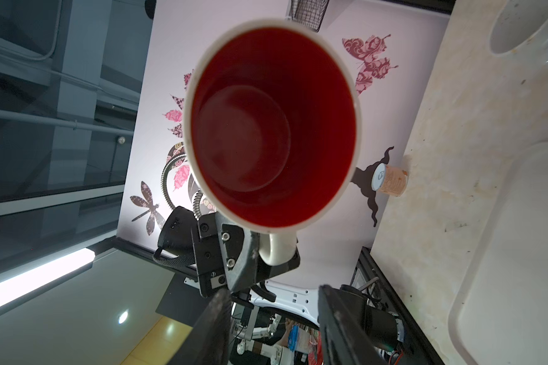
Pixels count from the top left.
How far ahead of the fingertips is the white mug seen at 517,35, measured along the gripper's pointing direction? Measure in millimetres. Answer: 230 millimetres
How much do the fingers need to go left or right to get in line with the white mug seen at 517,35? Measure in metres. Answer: right: 0.296 metres
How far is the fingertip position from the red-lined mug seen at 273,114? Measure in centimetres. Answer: 11.8 centimetres
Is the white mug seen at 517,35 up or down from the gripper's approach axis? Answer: up
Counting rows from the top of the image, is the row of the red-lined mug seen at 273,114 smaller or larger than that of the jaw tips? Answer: smaller
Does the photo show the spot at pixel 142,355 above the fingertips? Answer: no
